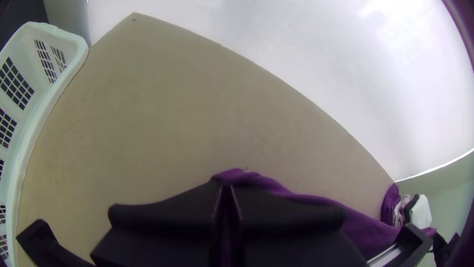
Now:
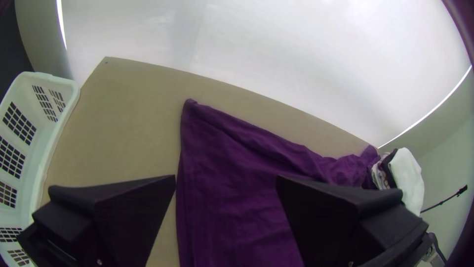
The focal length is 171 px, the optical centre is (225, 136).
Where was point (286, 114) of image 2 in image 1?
[343, 140]
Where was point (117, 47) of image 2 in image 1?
[151, 6]
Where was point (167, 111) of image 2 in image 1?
[217, 110]
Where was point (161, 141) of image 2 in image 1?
[205, 158]
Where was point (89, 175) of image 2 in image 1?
[83, 192]
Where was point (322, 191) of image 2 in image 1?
on the gripper
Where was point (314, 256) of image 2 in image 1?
on the gripper
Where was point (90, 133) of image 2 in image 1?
[90, 123]
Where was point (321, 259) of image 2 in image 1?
on the gripper
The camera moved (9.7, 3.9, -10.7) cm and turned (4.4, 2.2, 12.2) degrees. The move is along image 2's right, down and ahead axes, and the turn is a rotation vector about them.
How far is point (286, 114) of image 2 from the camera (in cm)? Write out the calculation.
In image 1: (343, 140)
Lens distortion: too large to triangulate
Estimated depth ≈ 45.8 cm
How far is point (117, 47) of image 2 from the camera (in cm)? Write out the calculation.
In image 1: (151, 6)
Lens distortion: too large to triangulate
Estimated depth ≈ 46.1 cm
